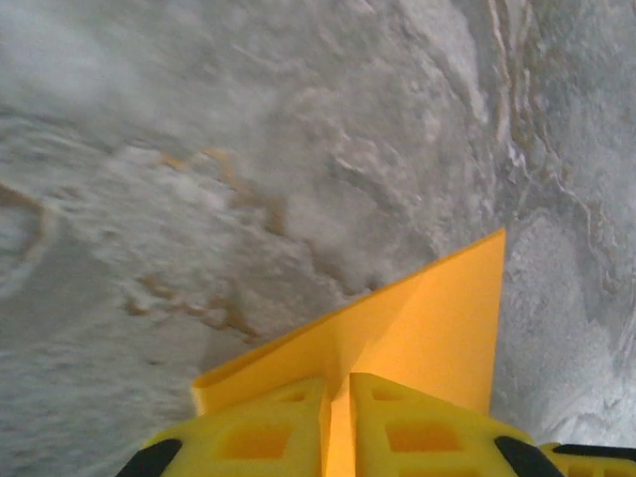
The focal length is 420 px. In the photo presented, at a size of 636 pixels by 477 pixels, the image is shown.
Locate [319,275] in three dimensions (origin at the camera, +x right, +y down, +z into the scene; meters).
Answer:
(0.000, 0.007, 0.084)

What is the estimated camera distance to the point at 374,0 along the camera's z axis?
7.5 cm

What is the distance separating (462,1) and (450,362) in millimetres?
95

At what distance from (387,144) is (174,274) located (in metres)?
0.049

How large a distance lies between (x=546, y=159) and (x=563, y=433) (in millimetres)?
164

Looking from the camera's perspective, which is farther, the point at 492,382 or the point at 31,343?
the point at 492,382

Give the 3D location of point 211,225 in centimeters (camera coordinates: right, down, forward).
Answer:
(-1.7, -0.2, 6.7)

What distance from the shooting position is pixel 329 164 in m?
0.079

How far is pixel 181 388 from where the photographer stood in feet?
0.235

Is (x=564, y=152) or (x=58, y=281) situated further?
(x=564, y=152)

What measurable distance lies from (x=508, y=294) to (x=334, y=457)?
7.6 centimetres

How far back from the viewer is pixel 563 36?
11.7 centimetres

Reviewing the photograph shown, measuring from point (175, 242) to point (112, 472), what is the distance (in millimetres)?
39

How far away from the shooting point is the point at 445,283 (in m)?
0.112

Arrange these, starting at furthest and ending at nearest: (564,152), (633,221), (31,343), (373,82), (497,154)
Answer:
(633,221) > (564,152) > (497,154) > (373,82) > (31,343)

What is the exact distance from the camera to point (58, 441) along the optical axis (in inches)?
2.43

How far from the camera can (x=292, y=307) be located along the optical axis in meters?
0.082

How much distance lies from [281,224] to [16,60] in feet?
0.141

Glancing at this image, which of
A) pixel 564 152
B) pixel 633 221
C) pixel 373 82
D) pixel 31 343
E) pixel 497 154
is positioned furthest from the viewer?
pixel 633 221

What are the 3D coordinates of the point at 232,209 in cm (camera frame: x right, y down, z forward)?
(-1.4, -0.5, 6.9)

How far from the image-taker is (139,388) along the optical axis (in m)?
0.067

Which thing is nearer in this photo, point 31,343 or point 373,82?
point 31,343

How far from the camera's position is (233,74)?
0.208 ft
